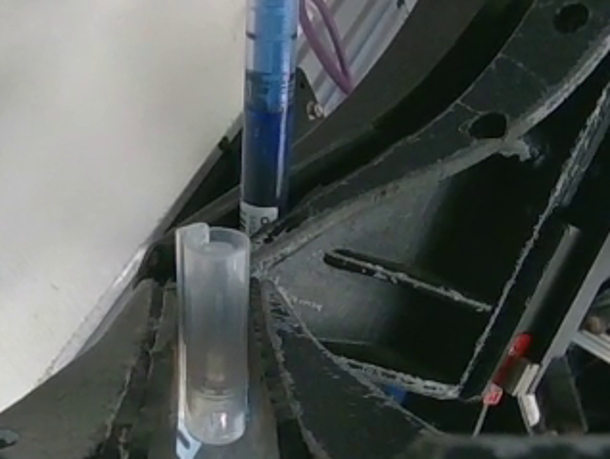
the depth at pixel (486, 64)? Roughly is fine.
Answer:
20cm.
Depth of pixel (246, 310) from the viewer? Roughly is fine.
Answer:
13cm.
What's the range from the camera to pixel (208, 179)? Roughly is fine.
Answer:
47cm.
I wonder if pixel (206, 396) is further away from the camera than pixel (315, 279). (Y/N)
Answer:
N.
